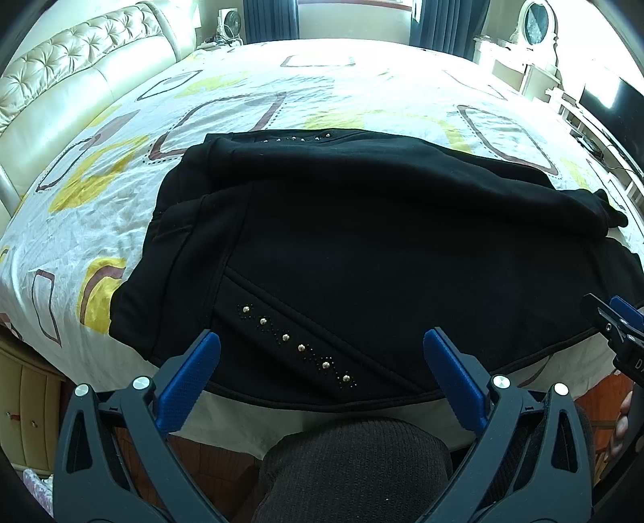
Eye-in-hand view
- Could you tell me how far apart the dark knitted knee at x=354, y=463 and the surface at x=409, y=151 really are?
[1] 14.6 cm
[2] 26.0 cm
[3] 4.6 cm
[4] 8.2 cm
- [2] 26.0 cm
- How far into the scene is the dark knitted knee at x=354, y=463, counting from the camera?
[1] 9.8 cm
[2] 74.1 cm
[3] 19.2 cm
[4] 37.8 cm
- [1] 9.8 cm
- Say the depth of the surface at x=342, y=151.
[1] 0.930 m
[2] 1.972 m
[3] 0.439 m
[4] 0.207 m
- [4] 0.207 m
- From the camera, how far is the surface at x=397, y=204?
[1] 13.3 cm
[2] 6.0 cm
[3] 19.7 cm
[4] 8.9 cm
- [3] 19.7 cm
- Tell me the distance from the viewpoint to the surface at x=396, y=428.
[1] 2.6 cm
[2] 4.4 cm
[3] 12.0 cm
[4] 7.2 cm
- [3] 12.0 cm
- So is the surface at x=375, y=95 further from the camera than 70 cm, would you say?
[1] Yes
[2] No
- [2] No
